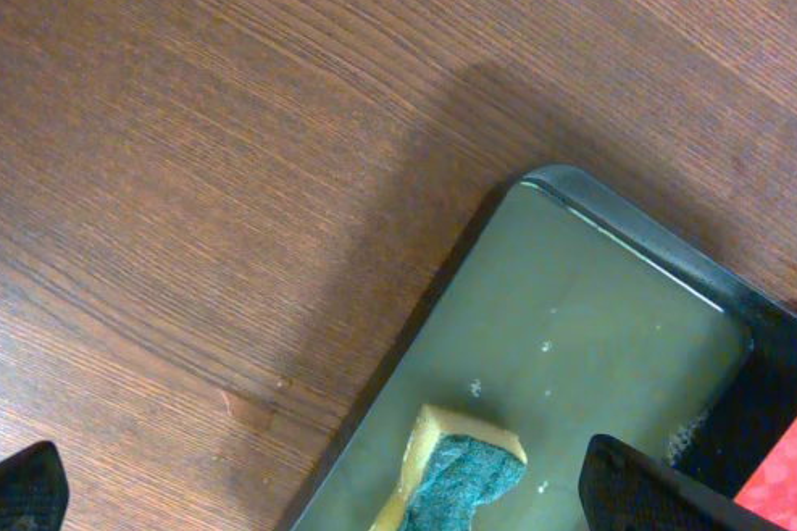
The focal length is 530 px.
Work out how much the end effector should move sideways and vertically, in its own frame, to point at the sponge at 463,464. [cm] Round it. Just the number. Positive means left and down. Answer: -7, 12
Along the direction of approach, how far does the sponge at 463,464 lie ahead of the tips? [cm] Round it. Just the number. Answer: 12
